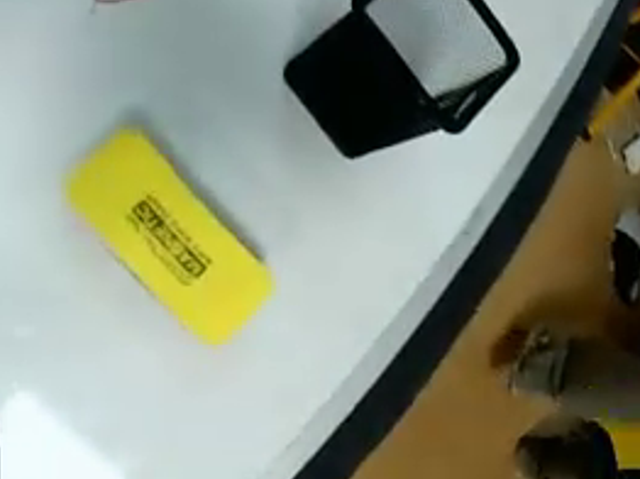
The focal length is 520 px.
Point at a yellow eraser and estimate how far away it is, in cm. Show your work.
Position in the image: (125, 191)
Edge pixels: (93, 154), (244, 321)
Apparent size = sqrt((244 - 93)^2 + (321 - 154)^2) = 225 px
Real size ≈ 11.0 cm
Depth = focal length * real size / apparent size = 520 * 11.0 / 225 = 25.4 cm
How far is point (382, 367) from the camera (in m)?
0.307
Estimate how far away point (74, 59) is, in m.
0.257
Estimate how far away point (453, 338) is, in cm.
33.8
